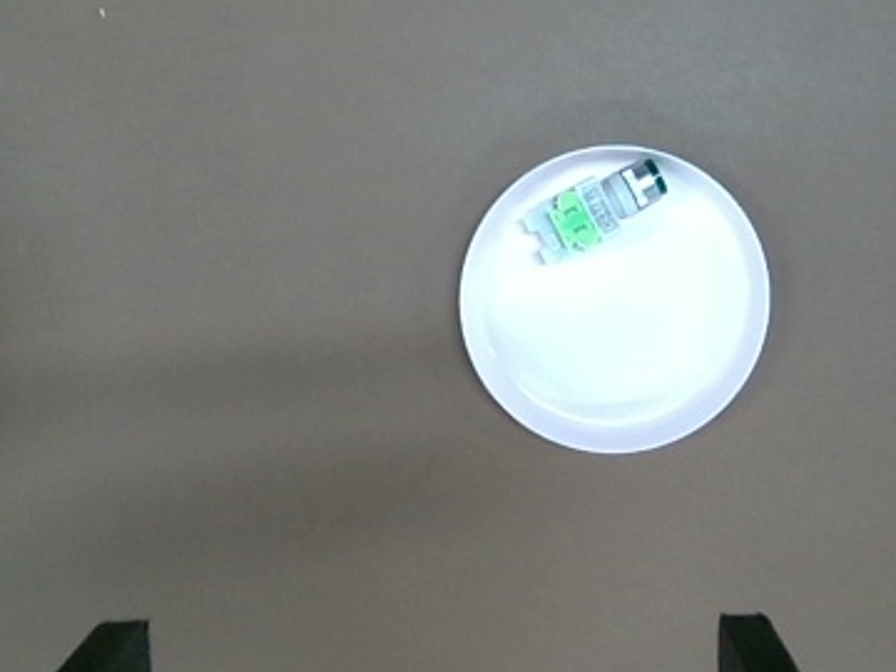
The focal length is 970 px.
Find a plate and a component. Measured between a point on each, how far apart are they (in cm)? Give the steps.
Plate: at (616, 357), depth ≈ 59.2 cm
Component: at (591, 205), depth ≈ 55.5 cm
Gap across the image ≈ 9.2 cm
Depth gap = 59.2 - 55.5 = 3.7 cm
Total distance = √(gap across the image² + depth gap²) = √(9.2² + 3.7²) = 9.9 cm
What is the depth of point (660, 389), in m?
0.592
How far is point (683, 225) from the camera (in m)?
0.583
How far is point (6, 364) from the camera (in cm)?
60.0
